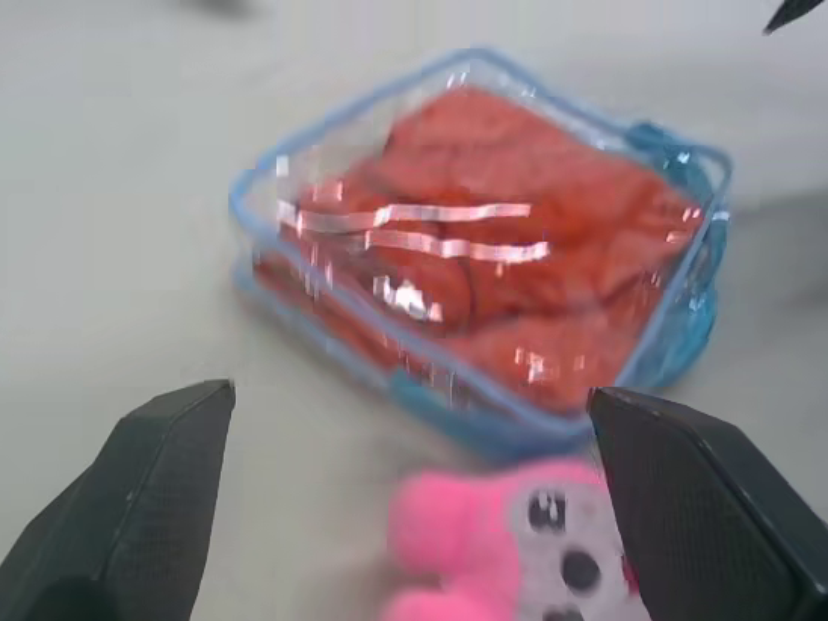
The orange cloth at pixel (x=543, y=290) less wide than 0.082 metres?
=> No
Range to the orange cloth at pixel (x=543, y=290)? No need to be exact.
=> 27 centimetres
